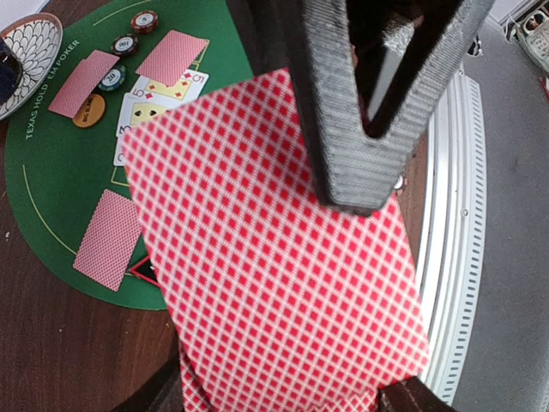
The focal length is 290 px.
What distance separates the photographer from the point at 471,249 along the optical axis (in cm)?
36.2

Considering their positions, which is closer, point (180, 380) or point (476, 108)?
point (180, 380)

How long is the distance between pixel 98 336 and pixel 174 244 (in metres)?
0.296

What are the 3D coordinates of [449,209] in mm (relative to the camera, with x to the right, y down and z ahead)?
(240, -7, 366)

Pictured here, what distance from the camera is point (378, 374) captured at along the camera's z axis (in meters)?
0.066

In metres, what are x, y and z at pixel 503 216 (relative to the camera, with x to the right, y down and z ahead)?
(0.373, 0.004, 0.387)

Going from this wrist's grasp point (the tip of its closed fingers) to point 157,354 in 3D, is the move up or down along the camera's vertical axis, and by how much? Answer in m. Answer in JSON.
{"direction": "down", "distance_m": 0.100}

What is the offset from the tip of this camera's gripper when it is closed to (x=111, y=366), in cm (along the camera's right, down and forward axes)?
(-19.4, 12.0, 16.4)

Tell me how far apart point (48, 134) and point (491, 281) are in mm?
668

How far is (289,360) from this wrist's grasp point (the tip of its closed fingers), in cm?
3.1

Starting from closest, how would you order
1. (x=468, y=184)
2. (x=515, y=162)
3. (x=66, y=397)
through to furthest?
1. (x=66, y=397)
2. (x=468, y=184)
3. (x=515, y=162)

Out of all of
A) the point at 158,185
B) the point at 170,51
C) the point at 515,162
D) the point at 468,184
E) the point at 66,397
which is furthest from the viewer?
the point at 515,162

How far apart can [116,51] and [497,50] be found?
0.781 m

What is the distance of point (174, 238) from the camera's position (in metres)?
0.066

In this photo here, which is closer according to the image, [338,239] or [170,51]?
[338,239]

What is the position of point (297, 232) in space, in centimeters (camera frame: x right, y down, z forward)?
(0.4, 0.4, 6.7)

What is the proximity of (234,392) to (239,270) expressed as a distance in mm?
35

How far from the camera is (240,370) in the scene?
0.067 m

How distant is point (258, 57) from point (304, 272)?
0.057 metres

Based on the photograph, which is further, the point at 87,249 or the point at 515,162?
the point at 515,162

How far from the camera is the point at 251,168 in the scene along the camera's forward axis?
6.7 cm

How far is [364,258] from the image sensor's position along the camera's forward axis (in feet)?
0.219

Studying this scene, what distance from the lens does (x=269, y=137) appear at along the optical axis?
6.7cm

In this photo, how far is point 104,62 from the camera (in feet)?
0.985

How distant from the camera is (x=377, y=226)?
67 mm

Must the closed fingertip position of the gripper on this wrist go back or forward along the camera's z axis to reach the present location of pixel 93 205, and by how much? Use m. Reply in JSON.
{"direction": "forward", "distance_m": 0.188}

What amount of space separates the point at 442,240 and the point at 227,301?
1.220ft
